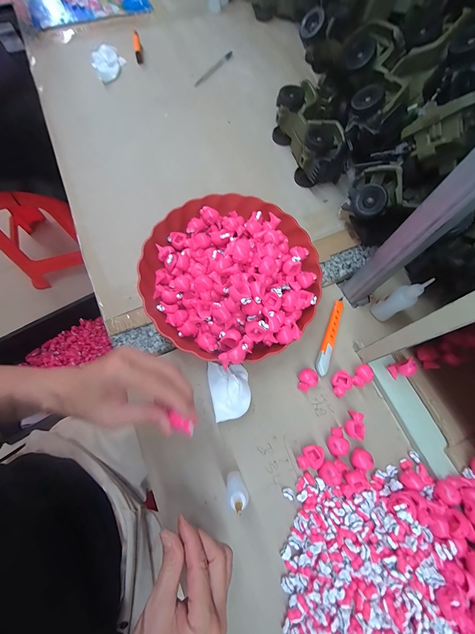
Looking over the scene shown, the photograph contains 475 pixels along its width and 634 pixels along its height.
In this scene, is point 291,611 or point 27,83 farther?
point 27,83

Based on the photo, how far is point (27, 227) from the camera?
3.968 ft

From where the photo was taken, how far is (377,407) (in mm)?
351

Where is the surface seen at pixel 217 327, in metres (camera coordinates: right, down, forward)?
(-0.026, 0.014, 0.338)

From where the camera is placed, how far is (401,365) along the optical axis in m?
0.34

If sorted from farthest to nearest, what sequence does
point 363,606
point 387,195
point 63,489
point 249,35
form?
point 249,35 → point 63,489 → point 387,195 → point 363,606

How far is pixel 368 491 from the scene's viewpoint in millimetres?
309

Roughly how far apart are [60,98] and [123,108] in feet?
0.40

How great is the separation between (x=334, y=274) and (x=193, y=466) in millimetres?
347

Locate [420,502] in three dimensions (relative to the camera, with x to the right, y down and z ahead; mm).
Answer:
(202, 205, 287)

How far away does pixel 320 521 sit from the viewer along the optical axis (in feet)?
0.96

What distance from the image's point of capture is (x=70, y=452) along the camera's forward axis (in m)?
0.39

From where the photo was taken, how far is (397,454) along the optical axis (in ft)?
1.09

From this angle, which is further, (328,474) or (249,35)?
(249,35)

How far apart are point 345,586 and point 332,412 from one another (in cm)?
17.4

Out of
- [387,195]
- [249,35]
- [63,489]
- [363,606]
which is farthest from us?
[249,35]

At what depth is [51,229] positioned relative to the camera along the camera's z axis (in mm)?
1214

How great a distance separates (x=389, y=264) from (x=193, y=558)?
36.4 cm

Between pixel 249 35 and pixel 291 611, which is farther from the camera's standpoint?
pixel 249 35

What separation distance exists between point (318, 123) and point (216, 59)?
382mm

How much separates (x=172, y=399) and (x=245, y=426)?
0.505ft

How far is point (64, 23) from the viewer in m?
0.64

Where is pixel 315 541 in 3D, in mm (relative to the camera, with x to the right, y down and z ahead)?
(86, 245, 283)
